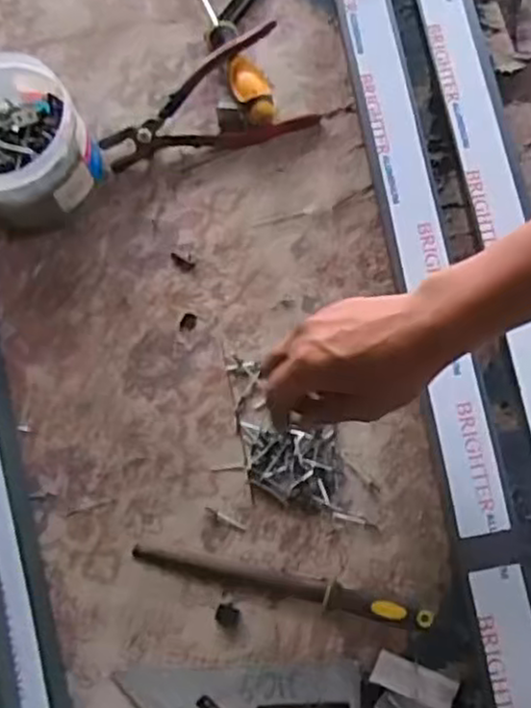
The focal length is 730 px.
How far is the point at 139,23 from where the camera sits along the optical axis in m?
0.750

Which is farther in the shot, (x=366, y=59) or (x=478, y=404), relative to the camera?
(x=366, y=59)

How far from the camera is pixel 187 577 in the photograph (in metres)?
0.558

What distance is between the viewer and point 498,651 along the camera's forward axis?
48.5 cm

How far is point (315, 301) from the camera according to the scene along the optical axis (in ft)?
2.038

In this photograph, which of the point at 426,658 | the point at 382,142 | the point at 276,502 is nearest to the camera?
the point at 426,658

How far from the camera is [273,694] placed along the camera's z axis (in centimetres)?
51.7

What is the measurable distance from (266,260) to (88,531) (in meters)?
0.265

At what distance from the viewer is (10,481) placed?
608 millimetres

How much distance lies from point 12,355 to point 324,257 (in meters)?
0.272

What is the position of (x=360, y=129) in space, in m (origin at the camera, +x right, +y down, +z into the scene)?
(0.088, -0.203, 0.668)

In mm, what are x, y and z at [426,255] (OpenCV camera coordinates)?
(133, -80, 590)

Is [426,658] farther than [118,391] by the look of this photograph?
No

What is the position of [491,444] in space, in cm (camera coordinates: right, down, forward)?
(17.0, 6.8, 52.9)

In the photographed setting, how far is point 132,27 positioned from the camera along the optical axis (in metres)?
0.750

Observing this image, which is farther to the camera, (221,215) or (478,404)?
(221,215)

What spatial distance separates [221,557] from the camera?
0.560m

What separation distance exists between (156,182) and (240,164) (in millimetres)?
78

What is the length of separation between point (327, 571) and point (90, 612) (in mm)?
178

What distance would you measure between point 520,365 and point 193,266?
0.946ft

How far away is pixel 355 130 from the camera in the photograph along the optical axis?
0.670m

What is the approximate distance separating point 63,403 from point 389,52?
421mm

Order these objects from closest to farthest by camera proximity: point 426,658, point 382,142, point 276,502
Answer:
point 426,658 < point 276,502 < point 382,142
